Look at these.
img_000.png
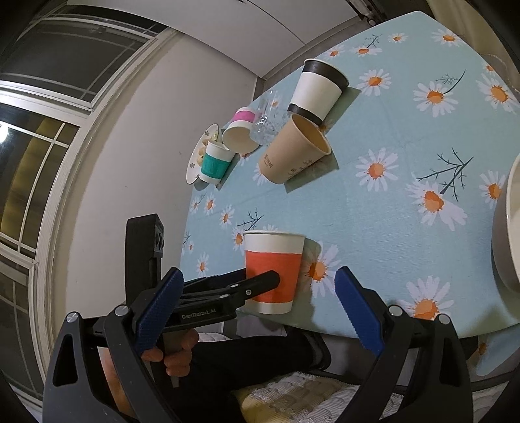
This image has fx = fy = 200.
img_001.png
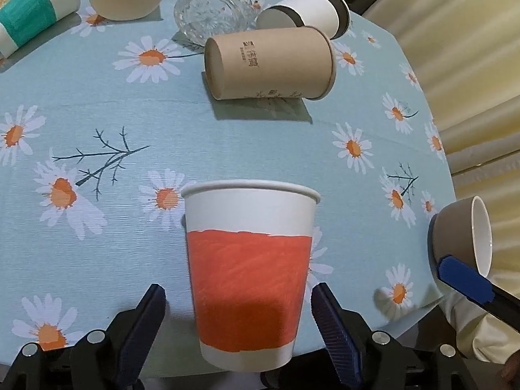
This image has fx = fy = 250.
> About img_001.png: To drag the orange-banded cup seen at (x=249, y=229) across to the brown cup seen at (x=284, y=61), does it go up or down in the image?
up
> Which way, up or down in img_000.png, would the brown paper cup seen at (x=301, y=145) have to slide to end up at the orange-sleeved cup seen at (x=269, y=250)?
down
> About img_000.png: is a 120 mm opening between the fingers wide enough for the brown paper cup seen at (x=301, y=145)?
yes
